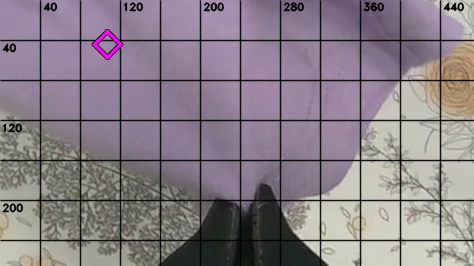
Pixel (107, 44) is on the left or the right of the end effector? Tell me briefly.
My answer: left.

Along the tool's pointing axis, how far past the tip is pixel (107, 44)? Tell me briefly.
Around 3.9 cm forward.

